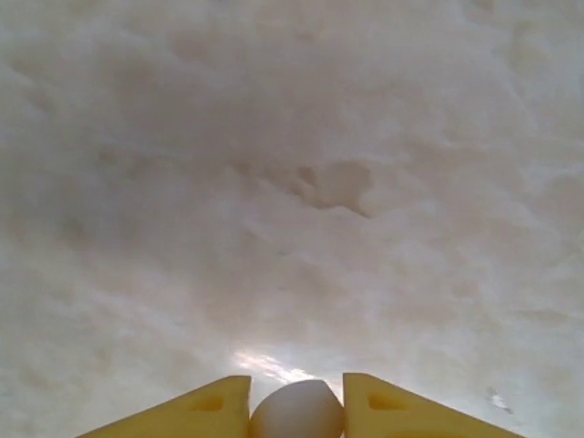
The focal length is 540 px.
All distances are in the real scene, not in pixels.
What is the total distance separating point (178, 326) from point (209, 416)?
252 mm

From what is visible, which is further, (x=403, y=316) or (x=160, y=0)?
(x=160, y=0)

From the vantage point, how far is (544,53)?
0.230 meters

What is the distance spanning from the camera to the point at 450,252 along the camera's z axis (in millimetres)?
255

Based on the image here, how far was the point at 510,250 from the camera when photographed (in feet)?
0.801

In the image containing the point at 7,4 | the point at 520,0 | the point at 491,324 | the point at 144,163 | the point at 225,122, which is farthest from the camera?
the point at 7,4

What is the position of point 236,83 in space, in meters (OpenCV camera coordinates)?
(-0.030, -0.074, 0.287)

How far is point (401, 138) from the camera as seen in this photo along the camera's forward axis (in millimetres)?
257

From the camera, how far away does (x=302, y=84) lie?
27.3 centimetres

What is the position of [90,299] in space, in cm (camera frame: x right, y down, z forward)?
(-12.9, 5.1, 34.3)

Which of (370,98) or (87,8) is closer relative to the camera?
(370,98)

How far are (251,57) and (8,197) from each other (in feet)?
0.662

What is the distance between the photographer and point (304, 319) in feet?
0.943

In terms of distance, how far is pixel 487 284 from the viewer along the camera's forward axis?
0.819ft

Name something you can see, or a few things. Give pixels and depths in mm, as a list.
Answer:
- white earbud (297,426): 95 mm
- beige marbled tabletop (403,182): 259 mm

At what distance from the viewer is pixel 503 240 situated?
0.245 metres

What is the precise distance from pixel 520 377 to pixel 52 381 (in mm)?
295

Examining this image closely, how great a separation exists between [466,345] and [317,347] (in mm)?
77
